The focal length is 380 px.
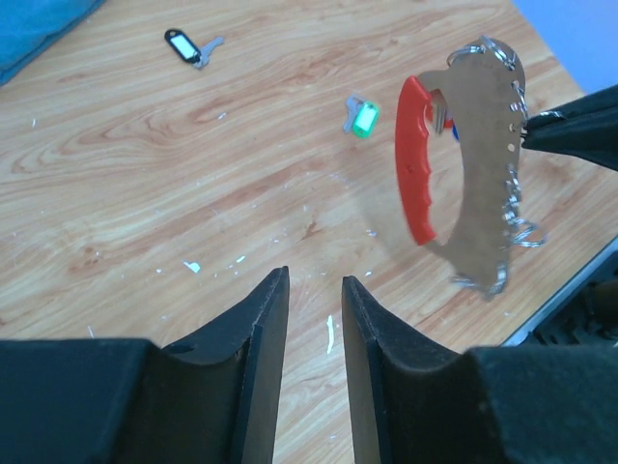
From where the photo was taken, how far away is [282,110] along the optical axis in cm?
40.9

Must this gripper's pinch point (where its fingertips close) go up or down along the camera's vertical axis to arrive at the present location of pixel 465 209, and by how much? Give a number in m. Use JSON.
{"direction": "up", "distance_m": 0.034}

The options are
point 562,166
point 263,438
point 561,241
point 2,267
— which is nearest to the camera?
point 263,438

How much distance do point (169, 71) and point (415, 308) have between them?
0.350 m

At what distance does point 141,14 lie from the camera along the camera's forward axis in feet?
1.304

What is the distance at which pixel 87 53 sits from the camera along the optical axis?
367 millimetres

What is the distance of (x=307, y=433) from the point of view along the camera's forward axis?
31.6 centimetres

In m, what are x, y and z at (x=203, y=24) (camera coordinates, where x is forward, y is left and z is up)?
(0.415, 0.124, 0.234)

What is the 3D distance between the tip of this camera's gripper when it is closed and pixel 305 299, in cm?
20.6

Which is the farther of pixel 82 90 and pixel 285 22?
pixel 285 22

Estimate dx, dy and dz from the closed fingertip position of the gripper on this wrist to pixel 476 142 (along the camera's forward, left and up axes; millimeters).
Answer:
(54, -88, 69)

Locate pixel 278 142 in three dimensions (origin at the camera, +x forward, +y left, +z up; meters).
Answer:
(0.396, 0.038, 0.097)

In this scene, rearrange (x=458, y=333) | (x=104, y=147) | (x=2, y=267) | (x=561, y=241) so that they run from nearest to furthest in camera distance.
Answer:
(x=2, y=267), (x=104, y=147), (x=458, y=333), (x=561, y=241)

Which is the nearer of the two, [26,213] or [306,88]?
[26,213]

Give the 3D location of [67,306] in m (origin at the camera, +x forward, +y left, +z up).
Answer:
(0.296, 0.197, -0.057)

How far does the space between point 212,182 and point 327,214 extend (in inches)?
4.61

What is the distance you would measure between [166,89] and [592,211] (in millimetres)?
545

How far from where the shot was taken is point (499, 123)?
7.39 inches

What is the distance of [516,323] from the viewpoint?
40.8 cm

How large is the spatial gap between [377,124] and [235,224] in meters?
0.208

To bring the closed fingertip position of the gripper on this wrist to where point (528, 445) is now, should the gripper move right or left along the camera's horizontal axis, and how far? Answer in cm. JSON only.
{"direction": "right", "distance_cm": 1.8}

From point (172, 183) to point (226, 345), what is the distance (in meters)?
0.305

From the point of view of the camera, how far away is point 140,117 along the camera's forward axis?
36.2 centimetres

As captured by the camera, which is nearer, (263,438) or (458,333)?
(263,438)

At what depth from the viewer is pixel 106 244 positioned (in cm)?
31.8

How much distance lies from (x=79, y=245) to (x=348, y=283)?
0.276 metres

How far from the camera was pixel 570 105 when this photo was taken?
0.173 meters
